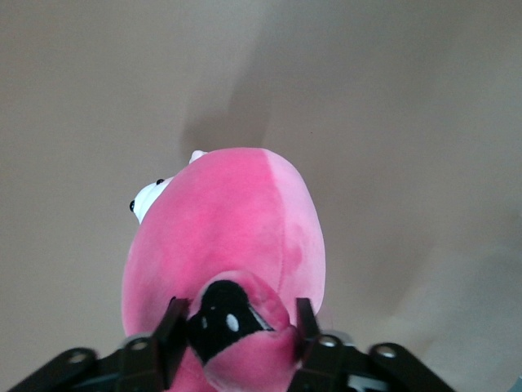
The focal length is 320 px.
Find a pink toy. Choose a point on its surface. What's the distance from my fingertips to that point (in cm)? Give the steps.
Where the fingertips would meet: pixel (242, 312), depth ≈ 16.4 cm
Pink toy: pixel (229, 237), depth ≈ 15.7 cm
Forward = object depth - fingertip depth = 15.7 - 16.4 = -0.7 cm
Right of the fingertips ≈ -0.6 cm
Down from the fingertips ≈ -4.0 cm
Distance = sqrt(forward^2 + right^2 + down^2) = sqrt((-0.7)^2 + (-0.6)^2 + (-4.0)^2) = 4.1 cm
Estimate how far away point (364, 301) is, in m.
0.604
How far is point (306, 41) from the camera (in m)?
0.438
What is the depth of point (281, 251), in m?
0.156
